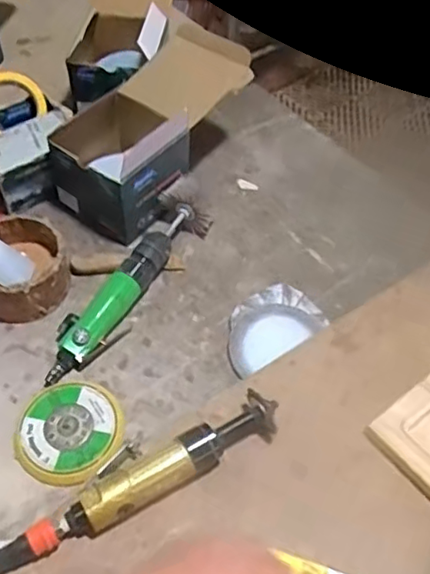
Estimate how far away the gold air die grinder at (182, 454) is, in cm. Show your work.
Edge pixels: (63, 532), (276, 403)
Actual size ≈ 24.2 cm
Apparent size = √((276 - 63)² + (532 - 403)²) = 249 px
Focal length ≈ 610 px
Depth = focal length × actual size / apparent size = 610 × 24.2 / 249 = 59.3 cm
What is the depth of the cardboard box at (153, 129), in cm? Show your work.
Edge pixels: (210, 32), (81, 221)
Actual size ≈ 31.3 cm
Apparent size = √((210 - 81)² + (221 - 32)²) = 229 px
Depth = focal length × actual size / apparent size = 610 × 31.3 / 229 = 83.4 cm
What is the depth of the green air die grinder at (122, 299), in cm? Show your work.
Edge pixels: (203, 213), (44, 387)
Actual size ≈ 28.3 cm
Apparent size = √((203 - 44)² + (387 - 213)²) = 236 px
Depth = focal length × actual size / apparent size = 610 × 28.3 / 236 = 73.1 cm
